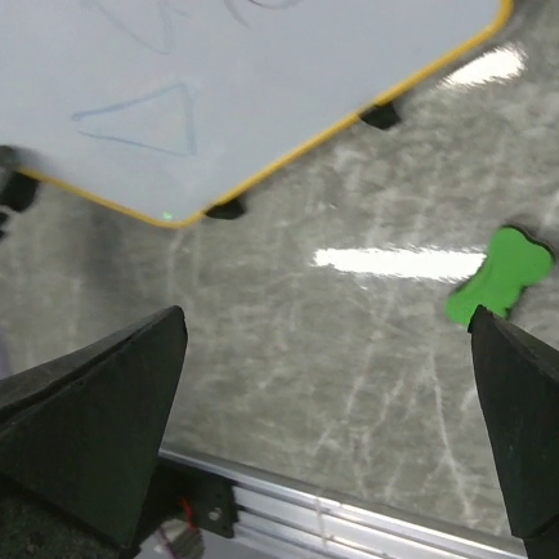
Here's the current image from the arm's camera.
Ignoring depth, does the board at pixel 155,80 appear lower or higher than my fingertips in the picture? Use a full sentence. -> In the picture, the board at pixel 155,80 appears higher than the fingertips.
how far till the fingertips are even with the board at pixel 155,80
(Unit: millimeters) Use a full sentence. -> The approach-axis offset between the TCP and the board at pixel 155,80 is 171 millimeters.
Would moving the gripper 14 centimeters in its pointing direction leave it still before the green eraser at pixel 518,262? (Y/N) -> N
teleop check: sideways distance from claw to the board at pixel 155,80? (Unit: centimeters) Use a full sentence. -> The lateral shift required before the jaws line up with the board at pixel 155,80 is 10 centimeters to the left.
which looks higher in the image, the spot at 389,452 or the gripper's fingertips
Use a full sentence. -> The gripper's fingertips are higher in the image.
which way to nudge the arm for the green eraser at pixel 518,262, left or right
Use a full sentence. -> With the gripper as reference, the green eraser at pixel 518,262 sits to the right.
